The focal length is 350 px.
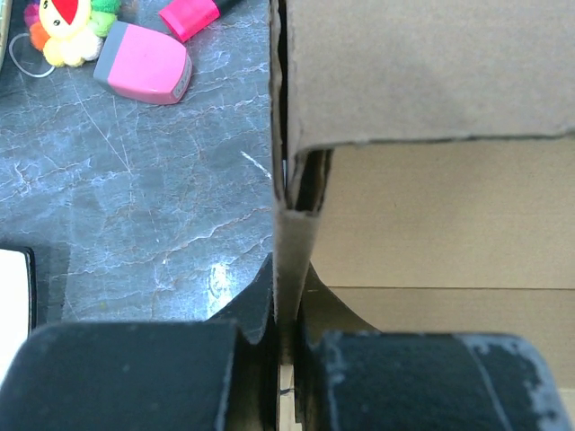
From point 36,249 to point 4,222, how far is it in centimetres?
2.9

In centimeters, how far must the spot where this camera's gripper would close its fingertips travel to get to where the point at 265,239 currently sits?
7.9

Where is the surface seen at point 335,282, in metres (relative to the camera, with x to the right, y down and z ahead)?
(0.026, 0.040, 0.213)

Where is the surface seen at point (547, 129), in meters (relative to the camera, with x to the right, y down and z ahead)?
(0.033, -0.011, 0.046)

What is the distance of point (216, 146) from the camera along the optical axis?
235 mm

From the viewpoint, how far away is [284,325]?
0.279 ft

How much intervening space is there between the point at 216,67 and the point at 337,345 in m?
0.245

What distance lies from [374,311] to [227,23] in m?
0.217

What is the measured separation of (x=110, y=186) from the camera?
9.10 inches

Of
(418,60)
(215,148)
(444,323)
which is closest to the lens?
(418,60)

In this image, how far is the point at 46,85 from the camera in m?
0.240

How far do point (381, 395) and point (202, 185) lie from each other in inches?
8.45

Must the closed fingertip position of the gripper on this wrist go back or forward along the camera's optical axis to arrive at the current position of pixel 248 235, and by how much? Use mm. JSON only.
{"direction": "forward", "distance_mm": 78}

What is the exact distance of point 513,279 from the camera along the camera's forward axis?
8.26 inches

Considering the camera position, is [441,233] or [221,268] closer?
[441,233]

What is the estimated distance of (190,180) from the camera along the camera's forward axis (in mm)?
232

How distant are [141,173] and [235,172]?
63mm

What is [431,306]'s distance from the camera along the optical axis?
0.704 ft

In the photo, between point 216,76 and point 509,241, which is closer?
point 509,241

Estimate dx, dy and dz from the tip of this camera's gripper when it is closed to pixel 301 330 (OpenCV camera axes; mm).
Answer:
(3, 5, -77)

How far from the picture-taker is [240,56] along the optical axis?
0.243 m

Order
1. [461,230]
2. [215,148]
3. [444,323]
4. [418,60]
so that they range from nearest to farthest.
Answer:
[418,60], [461,230], [444,323], [215,148]

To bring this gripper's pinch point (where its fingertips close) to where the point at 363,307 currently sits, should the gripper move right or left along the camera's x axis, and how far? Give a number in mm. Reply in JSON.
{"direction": "right", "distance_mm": 44}

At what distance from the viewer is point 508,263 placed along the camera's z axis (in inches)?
7.73

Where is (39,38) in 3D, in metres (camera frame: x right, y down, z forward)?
(-0.168, -0.119, 0.232)

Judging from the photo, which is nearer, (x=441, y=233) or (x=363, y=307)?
(x=441, y=233)

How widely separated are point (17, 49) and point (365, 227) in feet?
0.876
